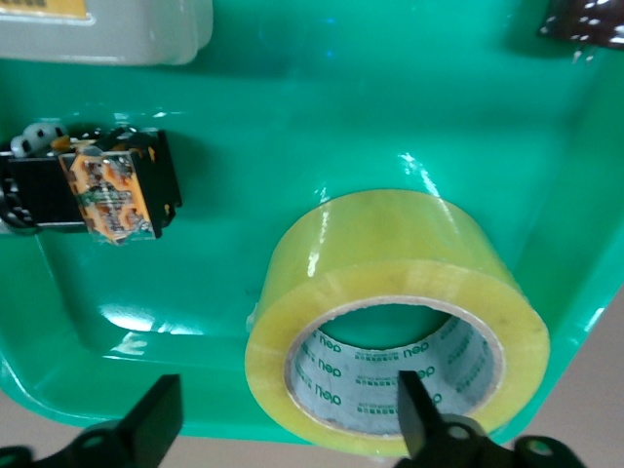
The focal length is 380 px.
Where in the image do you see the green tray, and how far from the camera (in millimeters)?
(292, 97), 132 millimeters

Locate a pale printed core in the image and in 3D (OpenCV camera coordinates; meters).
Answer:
(390, 322), at (0.038, 0.042, 0.190)

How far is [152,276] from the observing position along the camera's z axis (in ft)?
0.587

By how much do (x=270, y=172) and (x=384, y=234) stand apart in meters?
0.052

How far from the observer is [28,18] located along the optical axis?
80 mm

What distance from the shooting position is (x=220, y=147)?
14.3 centimetres

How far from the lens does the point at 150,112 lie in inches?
5.39

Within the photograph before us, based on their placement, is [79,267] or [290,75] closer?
[290,75]

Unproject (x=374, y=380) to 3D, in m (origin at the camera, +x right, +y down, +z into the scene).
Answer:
(0.029, 0.070, 0.184)

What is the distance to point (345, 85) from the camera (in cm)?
12.9

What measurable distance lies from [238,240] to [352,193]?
5.4 centimetres

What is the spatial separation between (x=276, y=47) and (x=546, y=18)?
0.081m

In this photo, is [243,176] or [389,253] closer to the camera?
[389,253]

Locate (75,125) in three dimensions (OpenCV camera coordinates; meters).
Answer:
(-0.090, -0.042, 0.140)

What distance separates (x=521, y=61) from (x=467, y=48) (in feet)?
0.061

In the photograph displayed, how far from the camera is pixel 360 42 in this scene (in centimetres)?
12.2

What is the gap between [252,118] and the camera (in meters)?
0.137

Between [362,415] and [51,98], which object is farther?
[362,415]

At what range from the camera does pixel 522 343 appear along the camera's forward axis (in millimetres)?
128
